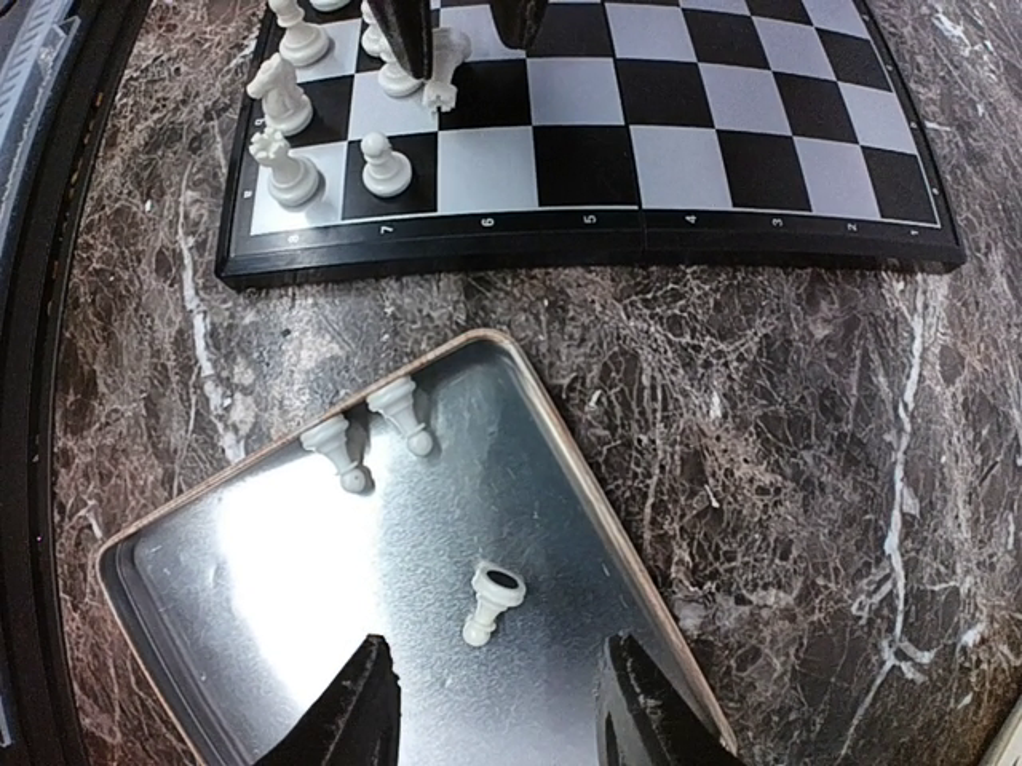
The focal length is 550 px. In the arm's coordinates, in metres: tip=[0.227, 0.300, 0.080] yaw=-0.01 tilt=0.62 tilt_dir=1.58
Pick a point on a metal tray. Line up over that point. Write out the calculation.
Metal tray: pixel (249, 586)
Spot straight below the gripper: (502, 593)
Error right in the image ≈ -0.085 m
Error up in the image ≈ -0.003 m
Image right, in the arm's axes = (cos(yaw), sin(yaw)) = (cos(-0.01), sin(-0.01)) = (1.000, -0.010)
Image up, in the arm's axes = (-sin(yaw), cos(yaw)) = (0.010, 1.000)
Move = error right × image right + error up × image up = -0.085 × (1.000, -0.010) + (-0.003) × (0.010, 1.000) = (-0.085, -0.002) m
New position = tip + move = (0.227, 0.300) + (-0.085, -0.002) = (0.142, 0.298) m
Distance to move = √((-0.085)² + (-0.002)²) = 0.085 m
Lined up before the move (within 0.02 m)? 0.085 ≥ 0.02, so no
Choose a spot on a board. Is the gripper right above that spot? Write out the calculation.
Board: pixel (661, 131)
Spot straight below the gripper: (502, 593)
Error right in the image ≈ 0.056 m
Error up in the image ≈ 0.149 m
Image right, in the arm's axes = (cos(yaw), sin(yaw)) = (cos(-0.01), sin(-0.01)) = (1.000, -0.010)
Image up, in the arm's axes = (-sin(yaw), cos(yaw)) = (0.010, 1.000)
Move = error right × image right + error up × image up = 0.056 × (1.000, -0.010) + 0.149 × (0.010, 1.000) = (0.057, 0.148) m
New position = tip + move = (0.227, 0.300) + (0.057, 0.148) = (0.284, 0.448) m
Distance to move = √(0.057² + 0.148²) = 0.159 m
Lined up (within 0.02 m)? 0.159 ≥ 0.02, so no
